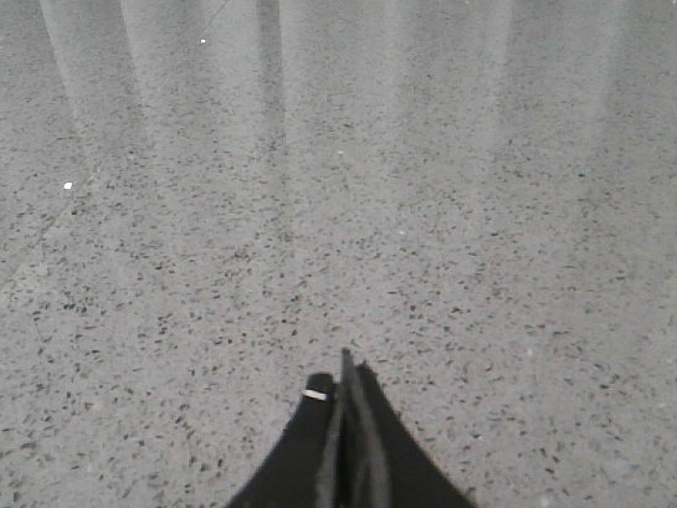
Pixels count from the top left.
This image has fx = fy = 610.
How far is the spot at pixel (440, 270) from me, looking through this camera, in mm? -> 236mm.
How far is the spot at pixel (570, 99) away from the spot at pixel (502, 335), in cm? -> Just about 22.9cm.
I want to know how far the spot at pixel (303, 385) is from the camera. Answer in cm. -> 18.8cm or so.
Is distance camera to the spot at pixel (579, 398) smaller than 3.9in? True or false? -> False.
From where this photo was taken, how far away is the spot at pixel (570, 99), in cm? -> The camera is 37.9cm from the spot at pixel (570, 99).
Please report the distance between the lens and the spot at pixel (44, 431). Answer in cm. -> It's about 17.4cm away.
